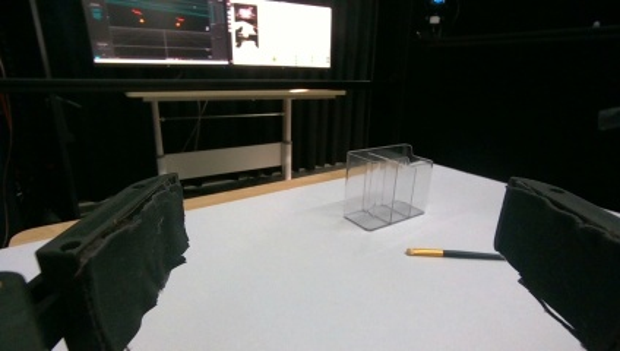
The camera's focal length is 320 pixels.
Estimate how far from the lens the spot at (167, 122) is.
201 cm

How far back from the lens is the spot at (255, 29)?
171 cm

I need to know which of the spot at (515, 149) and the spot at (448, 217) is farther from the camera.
the spot at (515, 149)

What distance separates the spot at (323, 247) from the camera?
40 cm

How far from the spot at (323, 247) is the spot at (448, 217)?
22 cm

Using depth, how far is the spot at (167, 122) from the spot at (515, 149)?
187 cm

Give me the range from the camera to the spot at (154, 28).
147 cm

